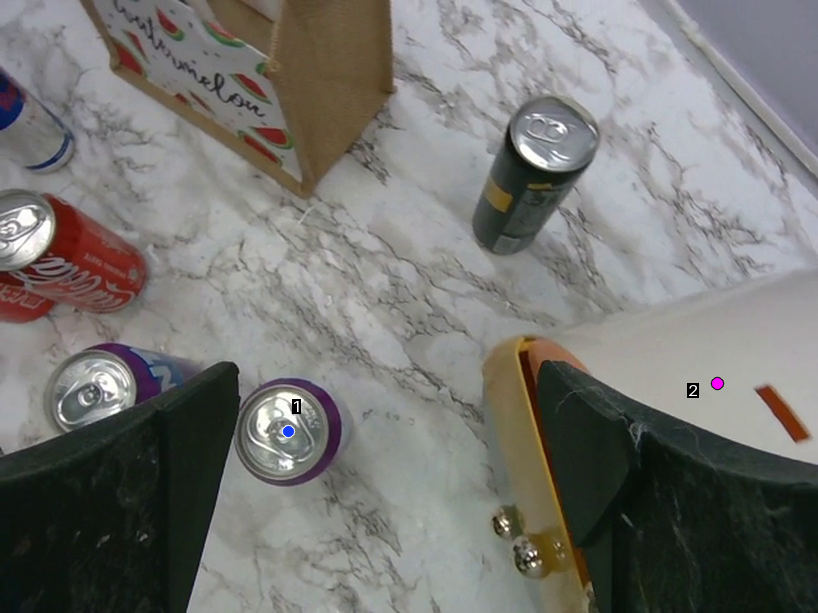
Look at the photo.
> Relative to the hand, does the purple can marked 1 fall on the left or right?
left
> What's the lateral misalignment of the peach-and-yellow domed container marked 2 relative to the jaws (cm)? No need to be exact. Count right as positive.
12
